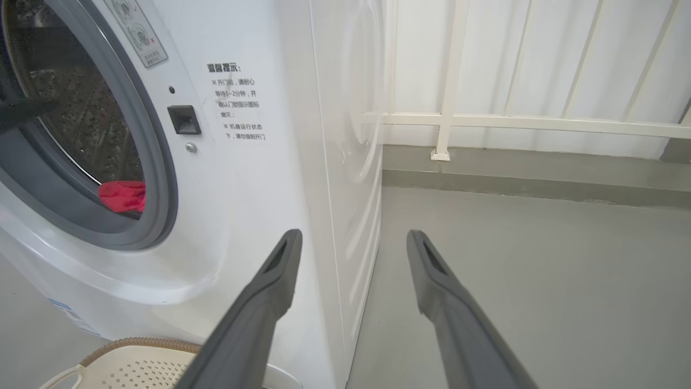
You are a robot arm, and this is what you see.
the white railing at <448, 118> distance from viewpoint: 40.3 inches.
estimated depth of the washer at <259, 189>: 7.8 inches.
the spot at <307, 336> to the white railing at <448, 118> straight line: 39.0 inches.
